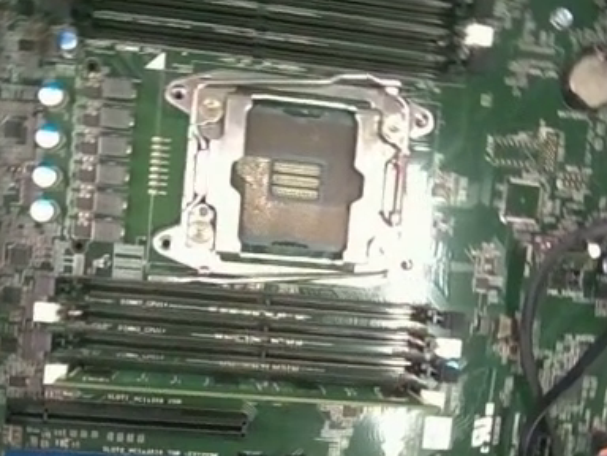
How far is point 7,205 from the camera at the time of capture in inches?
8.85

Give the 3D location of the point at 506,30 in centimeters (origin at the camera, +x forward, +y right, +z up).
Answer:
(26.0, 7.9, 7.7)

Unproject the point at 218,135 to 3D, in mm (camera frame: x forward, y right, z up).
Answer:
(236, -32, 34)

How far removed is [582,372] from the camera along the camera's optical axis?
0.251m

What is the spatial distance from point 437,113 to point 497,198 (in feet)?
0.137

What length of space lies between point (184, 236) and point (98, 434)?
8.3 centimetres

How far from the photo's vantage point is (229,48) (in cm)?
23.7

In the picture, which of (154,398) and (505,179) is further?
(505,179)

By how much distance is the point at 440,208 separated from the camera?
0.832 feet

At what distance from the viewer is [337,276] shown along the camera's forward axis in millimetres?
243

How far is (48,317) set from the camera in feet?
0.685

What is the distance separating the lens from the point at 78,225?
22.9cm

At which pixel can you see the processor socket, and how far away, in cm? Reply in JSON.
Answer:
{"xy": [294, 186], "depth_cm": 24.1}

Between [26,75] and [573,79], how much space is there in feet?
0.688

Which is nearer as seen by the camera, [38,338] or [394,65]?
[38,338]

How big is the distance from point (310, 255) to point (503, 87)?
0.334 feet

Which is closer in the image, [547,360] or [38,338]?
[38,338]

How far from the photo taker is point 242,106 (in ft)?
0.769
